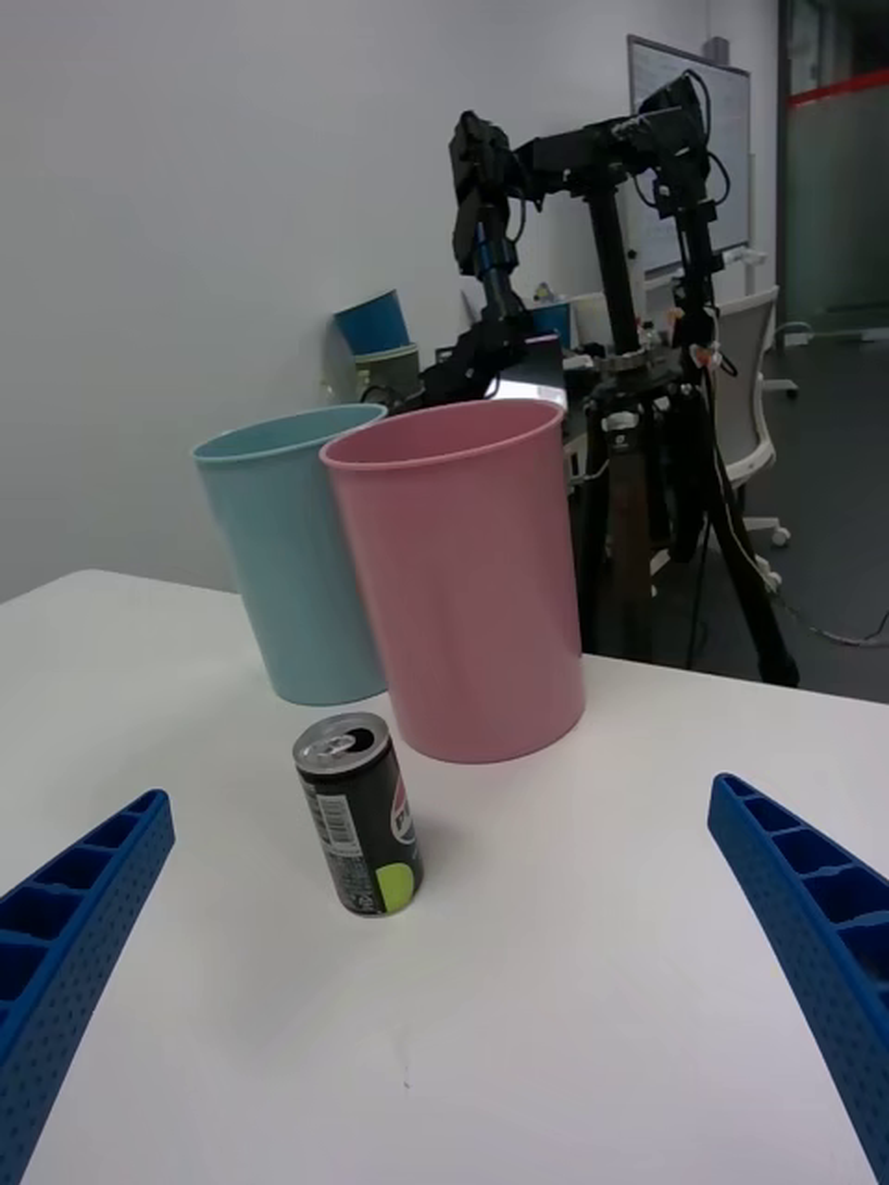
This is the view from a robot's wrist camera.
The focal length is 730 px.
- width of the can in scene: 5.1 cm
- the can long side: 11.4 cm
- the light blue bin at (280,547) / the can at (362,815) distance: 25.0 cm
